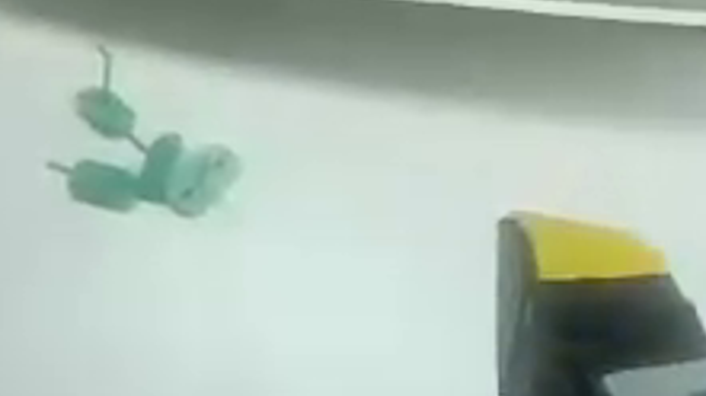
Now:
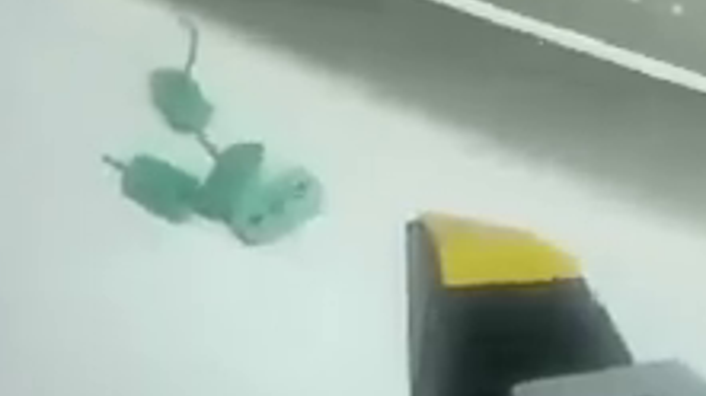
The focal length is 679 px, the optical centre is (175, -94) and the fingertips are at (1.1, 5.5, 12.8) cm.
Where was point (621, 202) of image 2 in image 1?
[519, 123]
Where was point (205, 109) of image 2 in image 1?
[128, 114]
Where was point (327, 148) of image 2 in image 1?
[239, 126]
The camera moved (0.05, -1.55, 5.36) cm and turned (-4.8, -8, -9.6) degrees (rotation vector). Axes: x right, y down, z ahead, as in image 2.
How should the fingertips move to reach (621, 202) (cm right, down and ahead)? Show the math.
In image 1: (519, 123)
Lens distortion: too large to triangulate
Depth ≈ 24.9 cm
Right of the camera ≈ 21.2 cm
Down from the camera ≈ 14.2 cm
Offset = (right, down, depth) - fingertips = (21.2, 14.2, 24.9) - (1.1, 5.5, 12.8) = (20.1, 8.7, 12.1) cm
Between the fingers? no
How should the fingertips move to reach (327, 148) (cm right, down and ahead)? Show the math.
In image 1: (239, 126)
Lens distortion: too large to triangulate
Depth ≈ 32.0 cm
Right of the camera ≈ 7.6 cm
Down from the camera ≈ 12.2 cm
Offset = (right, down, depth) - fingertips = (7.6, 12.2, 32.0) - (1.1, 5.5, 12.8) = (6.5, 6.7, 19.2) cm
Between the fingers? no
